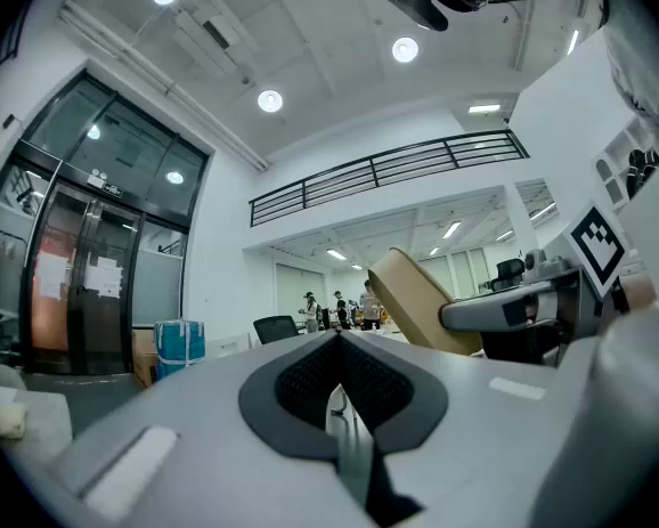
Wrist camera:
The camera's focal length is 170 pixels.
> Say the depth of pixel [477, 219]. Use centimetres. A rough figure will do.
approximately 330 cm
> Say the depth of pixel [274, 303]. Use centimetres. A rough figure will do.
approximately 403 cm
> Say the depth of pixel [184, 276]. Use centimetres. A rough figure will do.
approximately 243 cm
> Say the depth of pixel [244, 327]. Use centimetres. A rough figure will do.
approximately 314 cm
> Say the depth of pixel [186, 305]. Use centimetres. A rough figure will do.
approximately 230 cm
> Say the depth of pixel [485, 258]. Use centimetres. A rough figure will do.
approximately 495 cm
